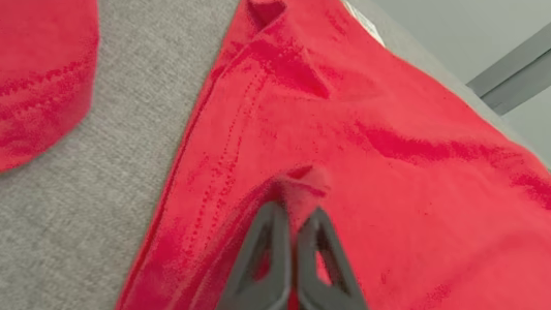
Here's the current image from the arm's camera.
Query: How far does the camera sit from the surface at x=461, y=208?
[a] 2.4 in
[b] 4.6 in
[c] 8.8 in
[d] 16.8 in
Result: [c] 8.8 in
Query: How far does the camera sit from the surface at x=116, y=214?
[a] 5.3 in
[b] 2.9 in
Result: [a] 5.3 in
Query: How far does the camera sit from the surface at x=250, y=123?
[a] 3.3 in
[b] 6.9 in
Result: [b] 6.9 in
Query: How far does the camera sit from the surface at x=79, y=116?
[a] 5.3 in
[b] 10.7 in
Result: [a] 5.3 in
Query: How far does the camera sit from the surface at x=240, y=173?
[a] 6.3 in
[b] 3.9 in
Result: [a] 6.3 in
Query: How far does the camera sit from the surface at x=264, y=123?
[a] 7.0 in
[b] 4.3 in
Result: [a] 7.0 in
